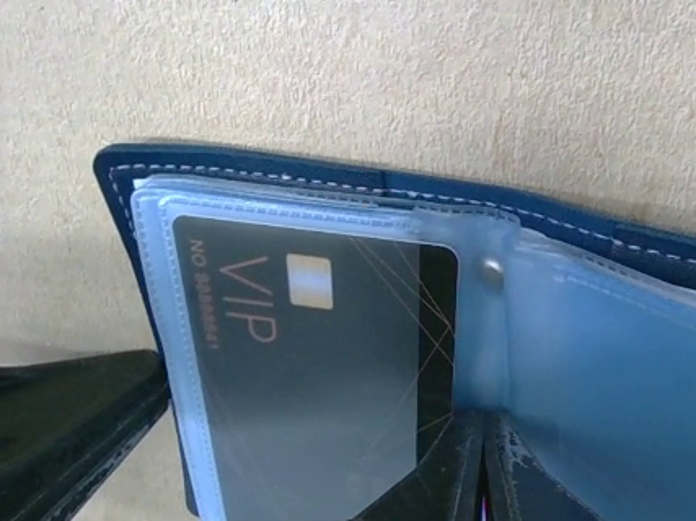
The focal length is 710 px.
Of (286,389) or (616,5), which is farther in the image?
(286,389)

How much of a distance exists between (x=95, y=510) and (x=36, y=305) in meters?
0.072

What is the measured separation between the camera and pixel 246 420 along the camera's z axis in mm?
159

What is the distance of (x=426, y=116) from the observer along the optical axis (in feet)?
0.411

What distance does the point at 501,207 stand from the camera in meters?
0.123

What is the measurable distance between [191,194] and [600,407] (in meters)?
0.086

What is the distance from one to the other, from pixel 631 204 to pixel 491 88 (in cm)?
3.1

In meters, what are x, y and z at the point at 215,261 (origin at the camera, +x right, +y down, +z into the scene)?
(-0.024, 0.000, 0.143)

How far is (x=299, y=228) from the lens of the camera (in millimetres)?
134

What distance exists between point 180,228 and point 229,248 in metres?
0.010

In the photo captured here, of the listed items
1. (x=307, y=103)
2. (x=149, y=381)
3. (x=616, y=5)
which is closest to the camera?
(x=616, y=5)

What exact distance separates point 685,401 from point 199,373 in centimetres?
9.9

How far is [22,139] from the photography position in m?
0.166

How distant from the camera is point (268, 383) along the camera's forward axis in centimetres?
15.3

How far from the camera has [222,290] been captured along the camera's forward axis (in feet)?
0.478

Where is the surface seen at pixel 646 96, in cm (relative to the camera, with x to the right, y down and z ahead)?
(4.7, -2.6, 10.8)

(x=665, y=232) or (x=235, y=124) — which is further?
(x=235, y=124)

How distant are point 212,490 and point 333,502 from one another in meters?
0.030

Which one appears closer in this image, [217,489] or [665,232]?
[665,232]

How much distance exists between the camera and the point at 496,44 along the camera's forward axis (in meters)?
0.115

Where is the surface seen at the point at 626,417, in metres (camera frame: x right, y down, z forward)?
(0.051, 0.029, 0.122)

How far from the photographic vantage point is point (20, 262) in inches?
7.25

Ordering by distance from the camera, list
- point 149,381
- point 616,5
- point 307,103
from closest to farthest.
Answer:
point 616,5 < point 307,103 < point 149,381
